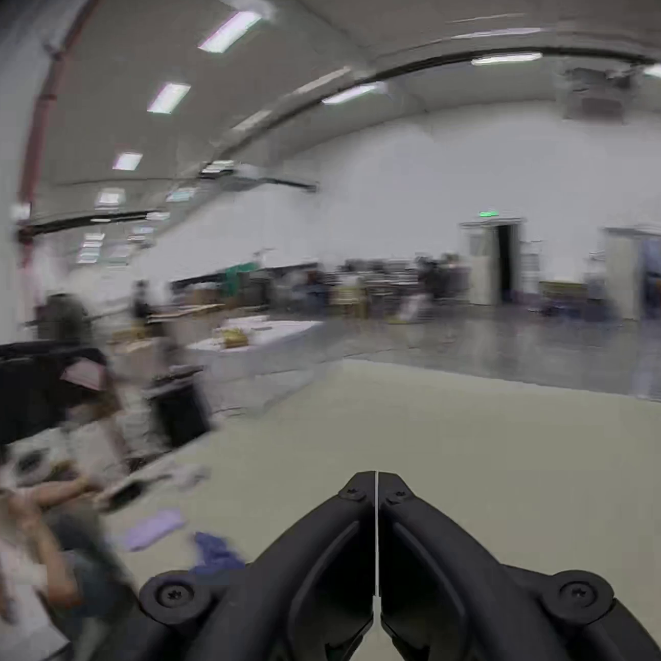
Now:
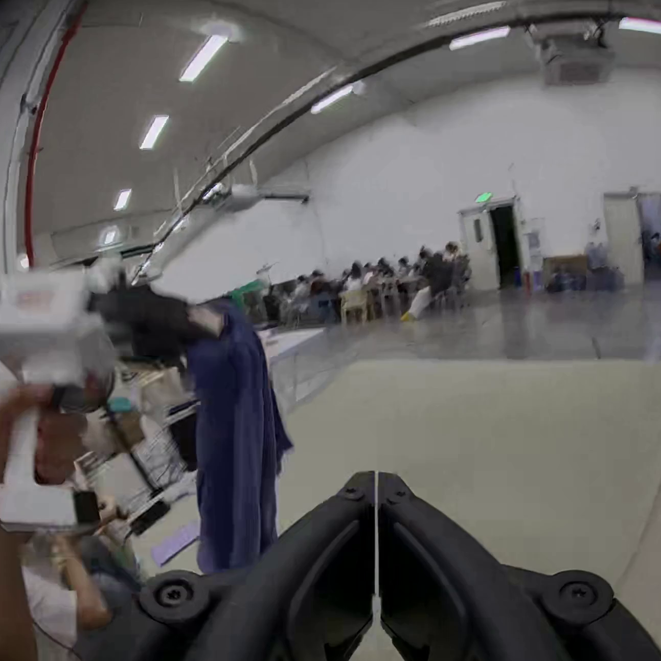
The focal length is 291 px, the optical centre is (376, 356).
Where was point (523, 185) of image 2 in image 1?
[529, 208]
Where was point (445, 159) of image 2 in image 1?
[457, 168]
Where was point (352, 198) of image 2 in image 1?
[359, 194]
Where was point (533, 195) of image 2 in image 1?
[537, 219]
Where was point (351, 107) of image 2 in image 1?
[368, 105]
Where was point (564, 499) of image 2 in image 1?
[554, 526]
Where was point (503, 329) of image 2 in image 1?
[495, 345]
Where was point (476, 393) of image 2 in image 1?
[469, 408]
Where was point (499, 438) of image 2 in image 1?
[491, 458]
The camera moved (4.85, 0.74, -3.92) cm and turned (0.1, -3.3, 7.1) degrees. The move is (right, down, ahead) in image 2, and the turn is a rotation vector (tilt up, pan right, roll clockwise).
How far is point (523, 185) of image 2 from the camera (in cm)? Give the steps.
Same point in image 1: (529, 208)
Lens distortion: too large to triangulate
Estimated depth ≈ 558.4 cm
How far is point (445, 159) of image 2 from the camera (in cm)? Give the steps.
Same point in image 1: (457, 168)
Lens distortion: too large to triangulate
Estimated depth ≈ 621.8 cm
